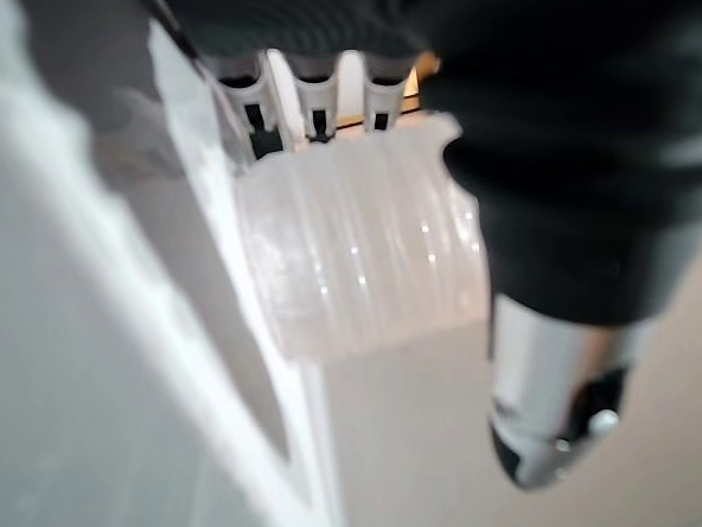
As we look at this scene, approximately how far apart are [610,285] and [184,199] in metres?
0.07

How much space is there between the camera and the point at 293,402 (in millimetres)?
111

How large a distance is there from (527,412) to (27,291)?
7.9cm

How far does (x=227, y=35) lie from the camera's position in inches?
2.77

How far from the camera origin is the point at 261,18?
65 millimetres

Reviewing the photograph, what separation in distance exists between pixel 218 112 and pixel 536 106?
0.08 meters

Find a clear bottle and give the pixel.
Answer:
[362,251]

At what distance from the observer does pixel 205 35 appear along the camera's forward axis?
7.1 centimetres

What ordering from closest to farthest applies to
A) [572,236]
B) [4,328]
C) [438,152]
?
1. [4,328]
2. [572,236]
3. [438,152]

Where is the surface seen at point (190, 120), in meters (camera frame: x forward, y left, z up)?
(0.076, 0.032, 0.028)

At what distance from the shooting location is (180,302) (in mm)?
54

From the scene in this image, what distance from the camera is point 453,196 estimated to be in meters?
0.10

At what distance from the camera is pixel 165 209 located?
0.184 feet

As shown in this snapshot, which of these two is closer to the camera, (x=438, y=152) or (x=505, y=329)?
(x=505, y=329)

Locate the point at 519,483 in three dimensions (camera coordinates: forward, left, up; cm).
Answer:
(8.4, -4.0, -5.2)

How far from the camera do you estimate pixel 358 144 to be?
0.323 feet

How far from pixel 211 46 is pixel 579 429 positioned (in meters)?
0.10

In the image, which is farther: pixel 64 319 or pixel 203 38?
pixel 203 38
